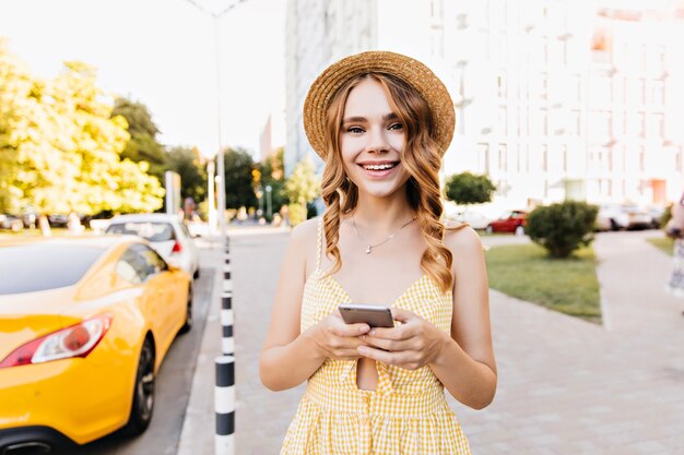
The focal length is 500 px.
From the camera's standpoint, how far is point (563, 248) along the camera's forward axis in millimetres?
13492

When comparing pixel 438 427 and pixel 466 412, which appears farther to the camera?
pixel 466 412

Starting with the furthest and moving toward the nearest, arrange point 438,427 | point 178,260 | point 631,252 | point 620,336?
point 631,252 → point 178,260 → point 620,336 → point 438,427

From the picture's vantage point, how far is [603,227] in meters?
26.4

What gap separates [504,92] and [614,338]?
3200 centimetres

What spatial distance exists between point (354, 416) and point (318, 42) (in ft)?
176

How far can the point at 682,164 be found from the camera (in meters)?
44.0

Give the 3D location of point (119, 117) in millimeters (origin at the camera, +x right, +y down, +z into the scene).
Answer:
(-9047, -4490, 20312)

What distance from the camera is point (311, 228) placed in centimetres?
173

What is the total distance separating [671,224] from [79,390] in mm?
6950

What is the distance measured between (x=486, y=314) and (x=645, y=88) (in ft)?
169

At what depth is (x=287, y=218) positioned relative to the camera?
4234 centimetres

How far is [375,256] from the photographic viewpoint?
63.7 inches

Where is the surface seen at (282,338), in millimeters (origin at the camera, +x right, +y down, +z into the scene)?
(-194, 362, 1623)

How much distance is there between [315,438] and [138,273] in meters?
3.71

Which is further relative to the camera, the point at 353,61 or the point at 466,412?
the point at 466,412

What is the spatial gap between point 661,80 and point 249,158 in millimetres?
47741

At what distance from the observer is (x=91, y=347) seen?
10.4 ft

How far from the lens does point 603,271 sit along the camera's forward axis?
1209 cm

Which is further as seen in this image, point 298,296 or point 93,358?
point 93,358

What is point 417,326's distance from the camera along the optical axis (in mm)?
1186

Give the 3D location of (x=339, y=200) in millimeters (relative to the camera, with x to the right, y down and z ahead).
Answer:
(-10, -99, 1801)

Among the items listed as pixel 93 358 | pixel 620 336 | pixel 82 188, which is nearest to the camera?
pixel 93 358
